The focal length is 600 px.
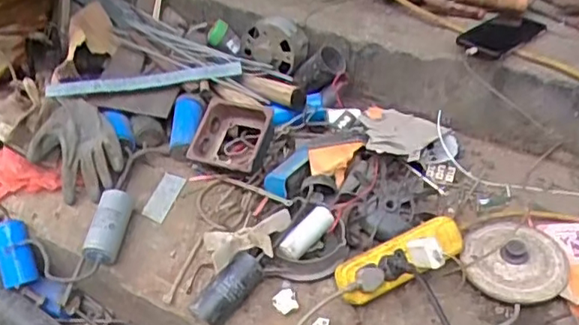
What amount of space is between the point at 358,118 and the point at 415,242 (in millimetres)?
358

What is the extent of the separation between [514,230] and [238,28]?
0.744m

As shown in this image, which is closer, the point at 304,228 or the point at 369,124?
the point at 304,228

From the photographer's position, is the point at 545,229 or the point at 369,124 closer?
the point at 545,229

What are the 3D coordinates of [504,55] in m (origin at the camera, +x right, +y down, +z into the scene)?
(0.329, -0.165, 0.912)

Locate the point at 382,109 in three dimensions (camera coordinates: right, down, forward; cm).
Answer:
(17.8, -10.1, 113.2)

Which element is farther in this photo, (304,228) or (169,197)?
(169,197)

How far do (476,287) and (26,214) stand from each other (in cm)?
72.9

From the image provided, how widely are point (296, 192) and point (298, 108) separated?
0.205m

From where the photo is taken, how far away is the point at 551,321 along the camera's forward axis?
78.9 centimetres

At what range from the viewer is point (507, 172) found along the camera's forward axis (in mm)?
995

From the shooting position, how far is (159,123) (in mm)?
1092

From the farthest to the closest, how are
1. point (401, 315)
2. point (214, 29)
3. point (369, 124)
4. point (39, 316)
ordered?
1. point (214, 29)
2. point (369, 124)
3. point (39, 316)
4. point (401, 315)

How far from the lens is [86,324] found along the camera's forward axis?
97.0 cm

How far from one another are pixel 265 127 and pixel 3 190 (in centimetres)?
46.9

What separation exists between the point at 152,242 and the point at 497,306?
1.680 ft

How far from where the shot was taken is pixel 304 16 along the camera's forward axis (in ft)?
4.129

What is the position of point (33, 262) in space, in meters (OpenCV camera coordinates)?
(-0.412, 0.161, 0.958)

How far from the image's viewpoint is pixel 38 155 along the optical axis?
1015 mm

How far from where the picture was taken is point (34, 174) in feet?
3.380

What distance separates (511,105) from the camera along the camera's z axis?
95.7cm

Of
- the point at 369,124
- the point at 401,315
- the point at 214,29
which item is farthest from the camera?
the point at 214,29

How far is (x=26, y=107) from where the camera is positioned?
106.2cm
